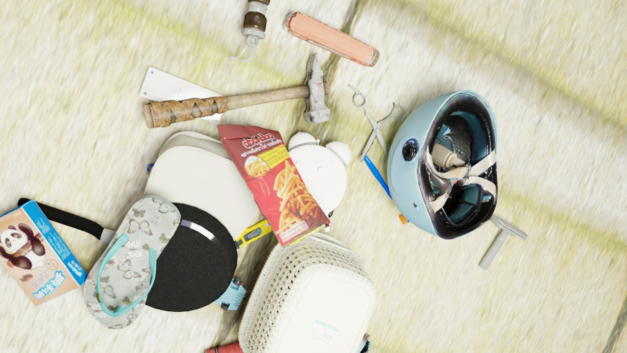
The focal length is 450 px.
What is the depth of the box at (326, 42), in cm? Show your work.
Opposite edges: (285, 19), (378, 59)
Actual size parallel to the image plane ≈ 18.0 cm
Size in the image = √((378 - 285)² + (59 - 19)²) = 101 px
Distance = focal length × actual size / size in the image = 450 × 18.0 / 101 = 80.2 cm
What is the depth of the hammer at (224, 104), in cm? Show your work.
Opposite edges: (146, 125), (323, 74)
Actual size parallel to the image plane ≈ 31.1 cm
Size in the image = √((323 - 146)² + (125 - 74)²) = 184 px
Distance = focal length × actual size / size in the image = 450 × 31.1 / 184 = 76.1 cm
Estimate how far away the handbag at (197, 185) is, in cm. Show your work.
Opposite edges: (153, 163), (261, 216)
Actual size parallel to the image plane ≈ 20.3 cm
Size in the image = √((261 - 153)² + (216 - 163)²) = 120 px
Distance = focal length × actual size / size in the image = 450 × 20.3 / 120 = 76.1 cm
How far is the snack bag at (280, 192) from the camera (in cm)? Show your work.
Opposite edges: (229, 124), (296, 240)
Actual size parallel to the image plane ≈ 21.3 cm
Size in the image = √((296 - 229)² + (240 - 124)²) = 134 px
Distance = focal length × actual size / size in the image = 450 × 21.3 / 134 = 71.5 cm
